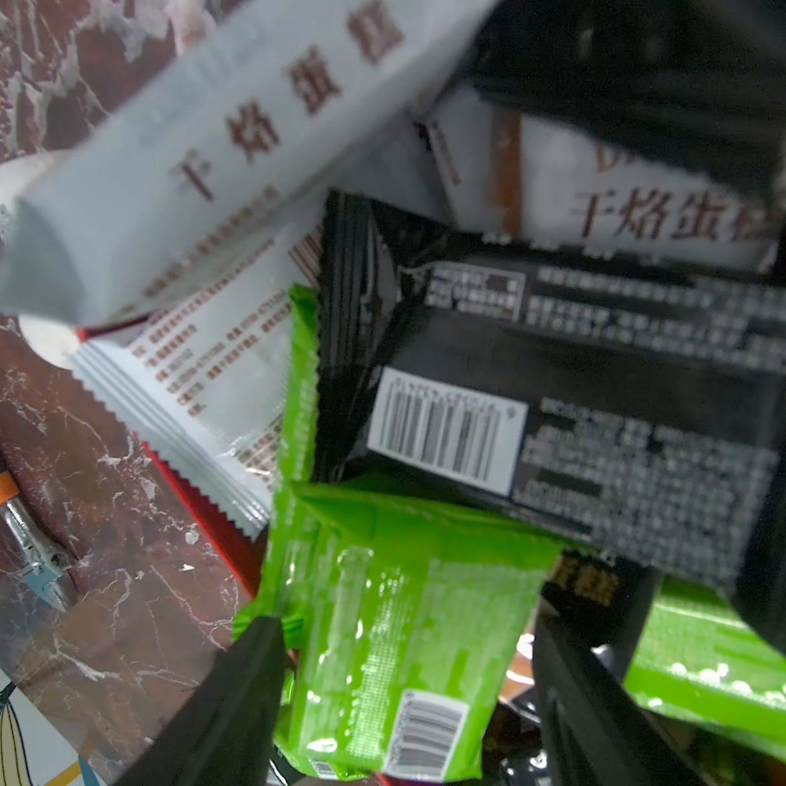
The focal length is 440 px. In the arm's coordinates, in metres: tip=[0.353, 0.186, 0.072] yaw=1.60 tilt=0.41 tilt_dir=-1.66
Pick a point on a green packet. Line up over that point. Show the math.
Green packet: at (386, 612)
Going straight down, the gripper lands at: (408, 638)
Error right in the image ≈ -0.002 m
Error up in the image ≈ 0.014 m
Image right, in the arm's axes = (cos(yaw), sin(yaw)) = (cos(1.60), sin(1.60)) = (-0.029, 1.000)
Image up, in the arm's axes = (-sin(yaw), cos(yaw)) = (-1.000, -0.029)
Move = error right × image right + error up × image up = -0.002 × (-0.029, 1.000) + 0.014 × (-1.000, -0.029) = (-0.014, -0.002) m
New position = tip + move = (0.353, 0.186) + (-0.014, -0.002) = (0.339, 0.184) m
Length of the move = √((-0.014)² + (-0.002)²) = 0.014 m
Lined up to begin with (within 0.02 m)? 0.014 < 0.02, so yes
